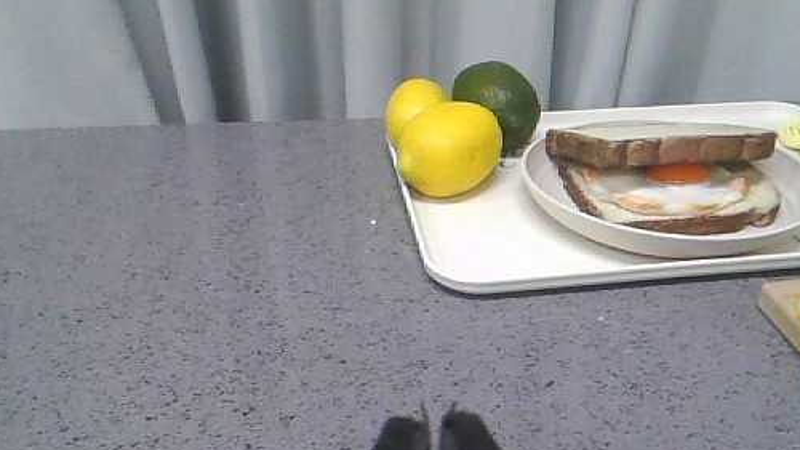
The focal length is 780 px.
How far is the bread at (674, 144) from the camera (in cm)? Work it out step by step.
Actual size ≈ 15.3 cm
Edge pixels: (546, 144), (775, 144)
Apparent size = 775 - 546 = 229 px
Distance from the camera = focal length * actual size / apparent size = 780 * 15.3 / 229 = 52.1 cm
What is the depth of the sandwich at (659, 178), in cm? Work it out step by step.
Actual size ≈ 14.1 cm
Edge pixels: (562, 178), (767, 178)
Apparent size = 767 - 562 = 205 px
Distance from the camera = focal length * actual size / apparent size = 780 * 14.1 / 205 = 53.6 cm
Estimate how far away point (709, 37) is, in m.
0.767
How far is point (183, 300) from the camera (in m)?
0.453
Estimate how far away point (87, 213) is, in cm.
54.3
